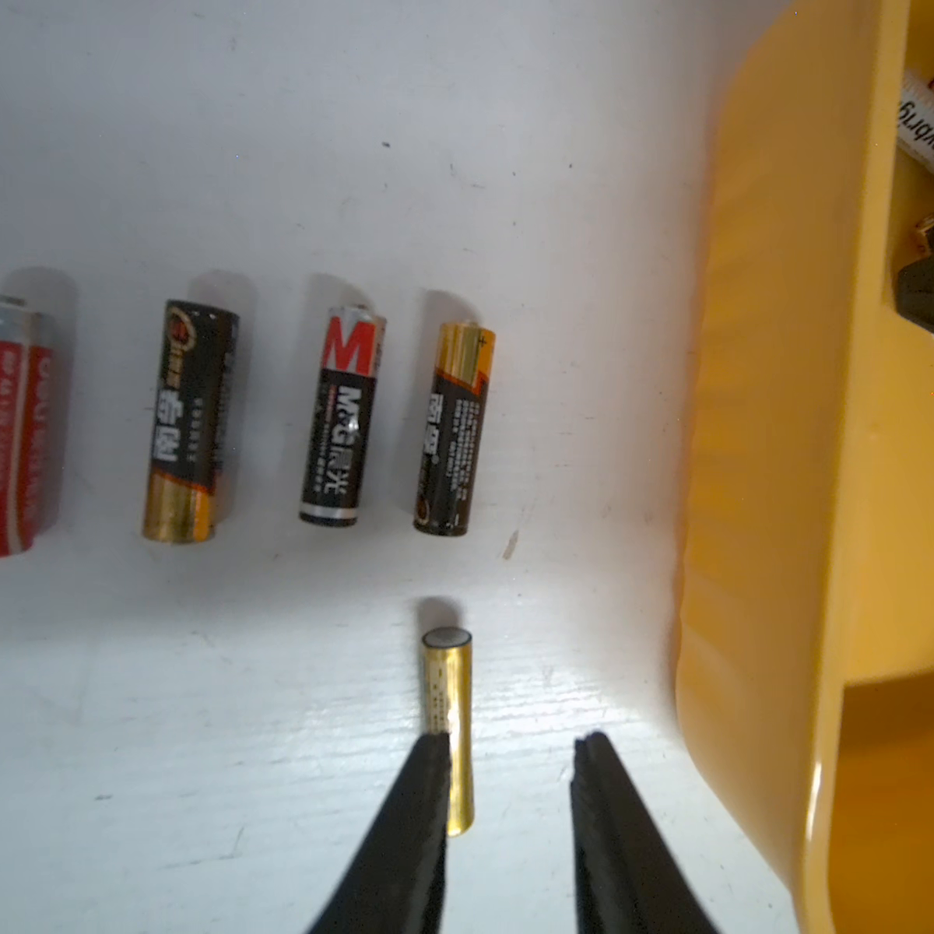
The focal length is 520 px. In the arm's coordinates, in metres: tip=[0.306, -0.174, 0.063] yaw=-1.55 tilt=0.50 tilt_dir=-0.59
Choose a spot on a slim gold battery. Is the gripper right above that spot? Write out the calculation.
Slim gold battery: pixel (447, 694)
Spot straight below the gripper: (470, 660)
Error right in the image ≈ -0.006 m
Error up in the image ≈ -0.008 m
Image right, in the arm's axes = (cos(yaw), sin(yaw)) = (cos(-1.55), sin(-1.55)) = (0.021, -1.000)
Image up, in the arm's axes = (-sin(yaw), cos(yaw)) = (1.000, 0.021)
Move = error right * image right + error up * image up = -0.006 * (0.021, -1.000) + (-0.008) * (1.000, 0.021) = (-0.008, 0.006) m
Goal = tip + move = (0.306, -0.174) + (-0.008, 0.006) = (0.298, -0.168) m
Length of the move = sqrt((-0.008)^2 + 0.006^2) = 0.010 m
Lined up (within 0.02 m)? 0.010 < 0.02, so yes
